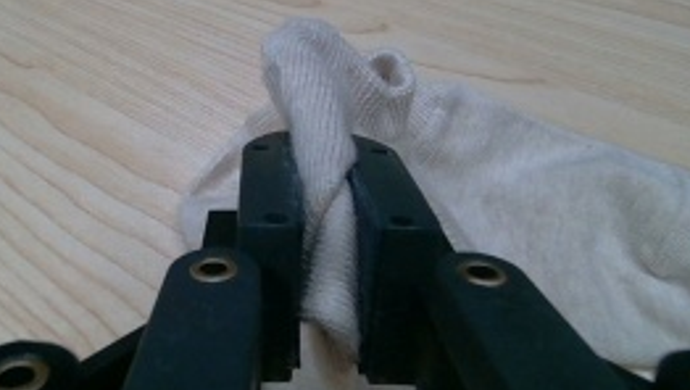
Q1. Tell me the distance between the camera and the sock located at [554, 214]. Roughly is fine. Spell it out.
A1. Seven inches

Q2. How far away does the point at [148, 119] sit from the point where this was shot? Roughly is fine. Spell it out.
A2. Eight inches

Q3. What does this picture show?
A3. A black robotic gripper is pinching a fold of off-white knitted fabric, which looks like a sock, on a light wood-grain surface.

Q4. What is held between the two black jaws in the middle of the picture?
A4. It is a bunched-up fold of off-white ribbed knit fabric, probably part of a sock.

